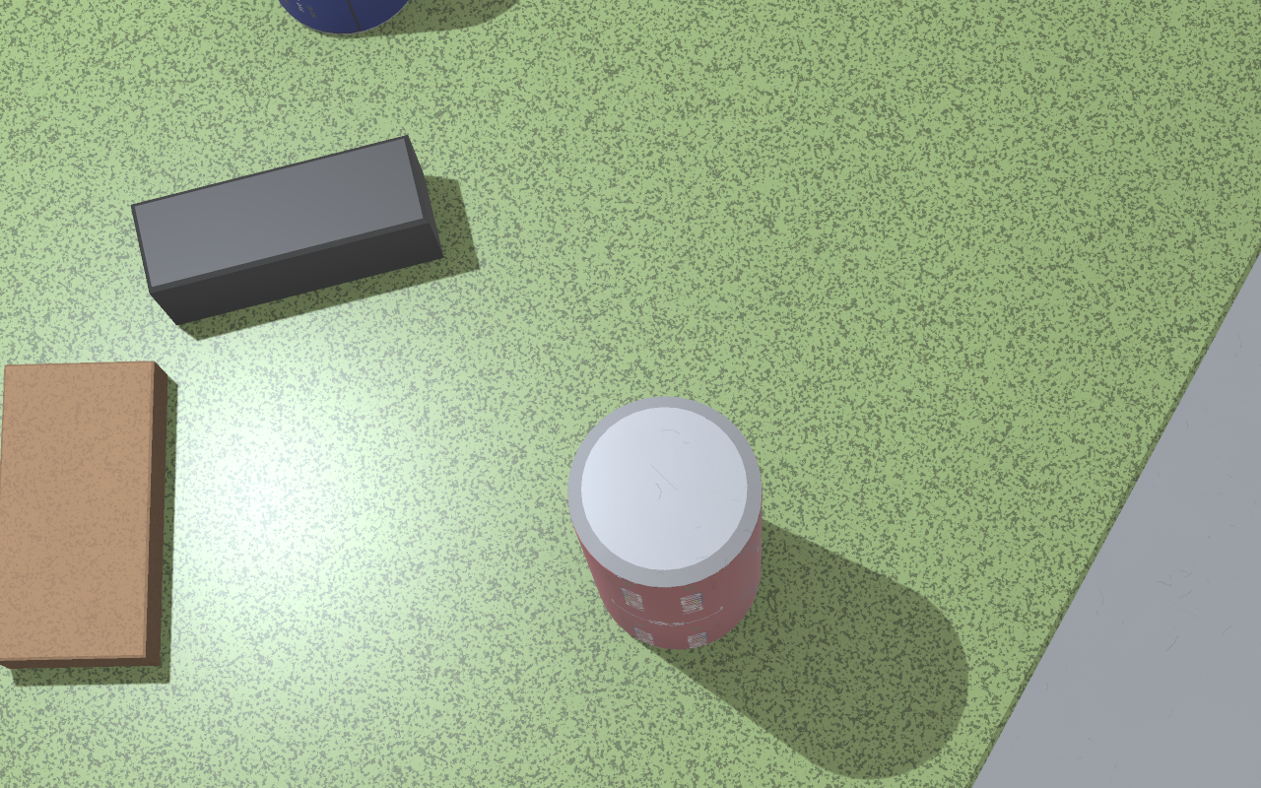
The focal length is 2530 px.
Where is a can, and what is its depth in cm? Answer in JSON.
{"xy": [669, 520], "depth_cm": 68.2}
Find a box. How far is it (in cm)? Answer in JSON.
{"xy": [82, 514], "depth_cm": 80.6}
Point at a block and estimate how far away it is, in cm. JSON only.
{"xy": [287, 230], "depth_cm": 80.3}
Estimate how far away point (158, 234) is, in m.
0.805
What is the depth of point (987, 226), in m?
0.836
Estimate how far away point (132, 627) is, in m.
0.797
